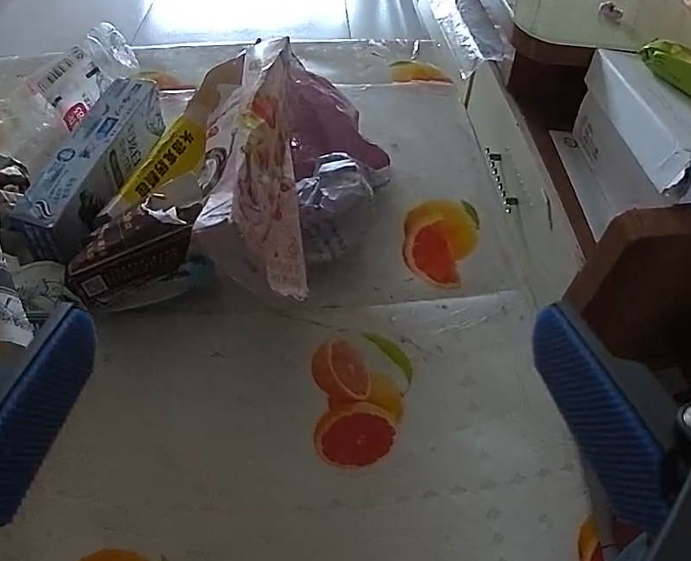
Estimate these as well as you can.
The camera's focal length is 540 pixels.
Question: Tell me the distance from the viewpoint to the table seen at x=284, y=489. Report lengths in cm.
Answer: About 25.4 centimetres

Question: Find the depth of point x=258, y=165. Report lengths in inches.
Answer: About 9.8 inches

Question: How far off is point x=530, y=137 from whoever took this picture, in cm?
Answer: About 69.2 centimetres

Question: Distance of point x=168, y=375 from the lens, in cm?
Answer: About 28.4 centimetres

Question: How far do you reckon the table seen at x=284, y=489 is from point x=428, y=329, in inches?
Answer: About 4.8 inches

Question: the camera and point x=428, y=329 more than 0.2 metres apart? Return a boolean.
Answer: True

